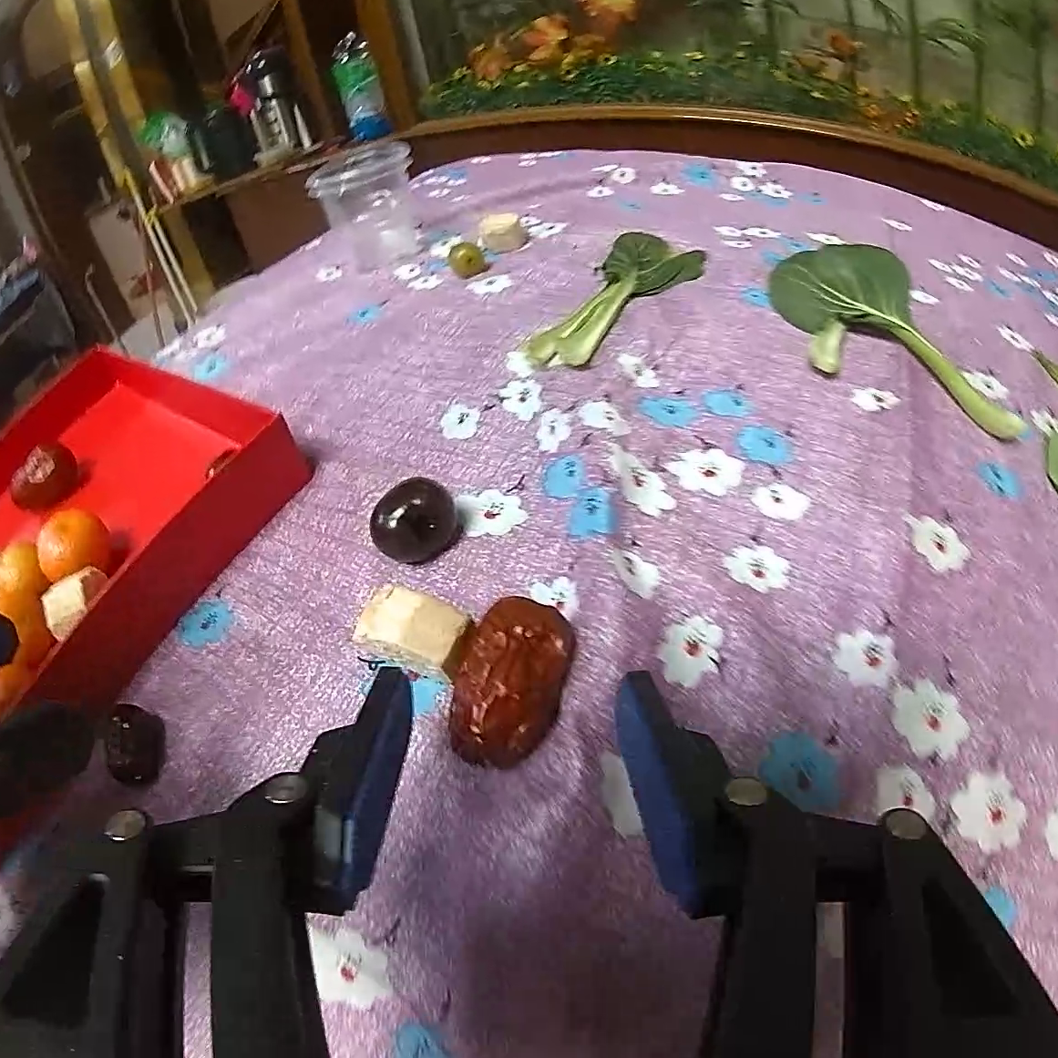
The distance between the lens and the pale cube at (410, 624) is 14.0 centimetres.
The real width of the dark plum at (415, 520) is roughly 2.9 centimetres.
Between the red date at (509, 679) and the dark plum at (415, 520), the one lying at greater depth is the dark plum.
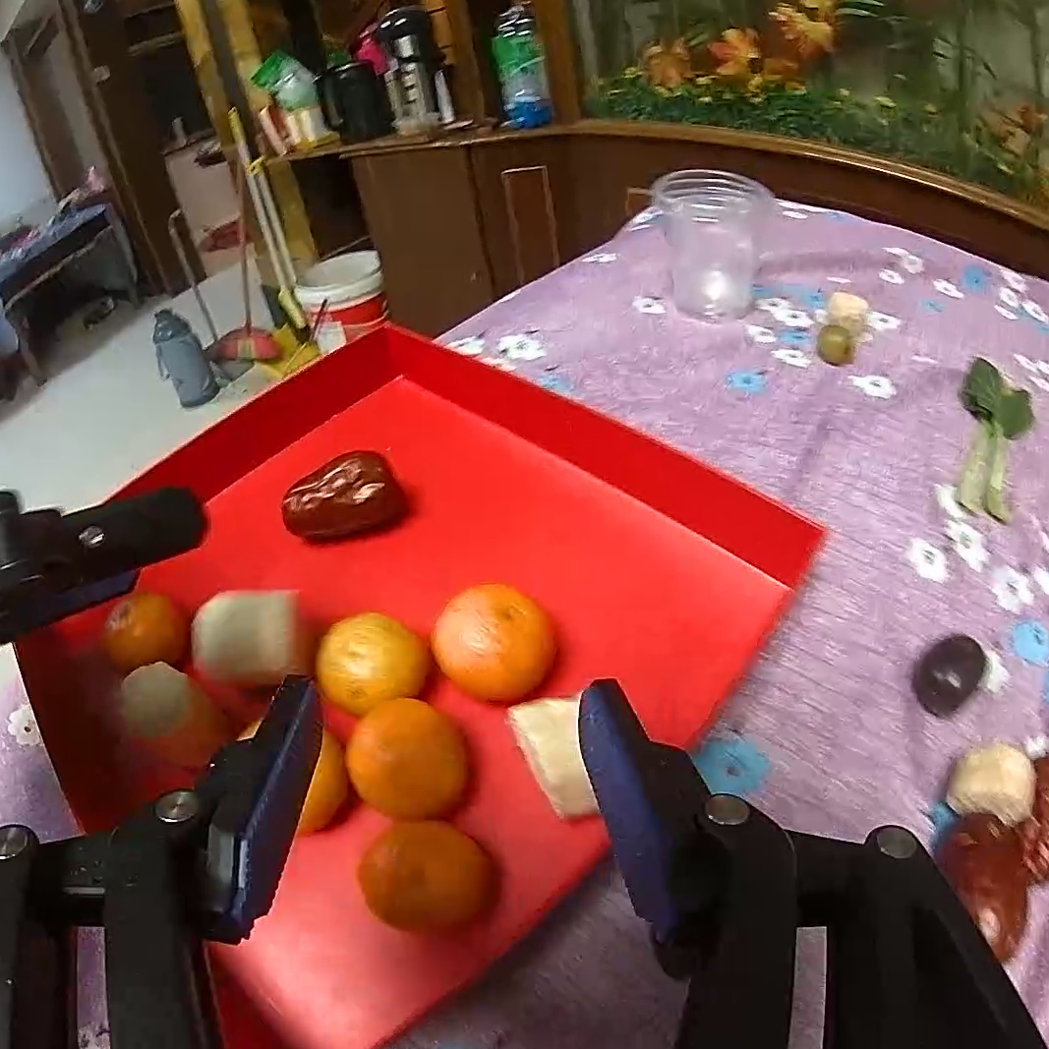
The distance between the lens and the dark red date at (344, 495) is 23.0 centimetres.
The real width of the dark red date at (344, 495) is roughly 3.2 centimetres.
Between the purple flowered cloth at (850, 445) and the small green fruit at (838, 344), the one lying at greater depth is the small green fruit.
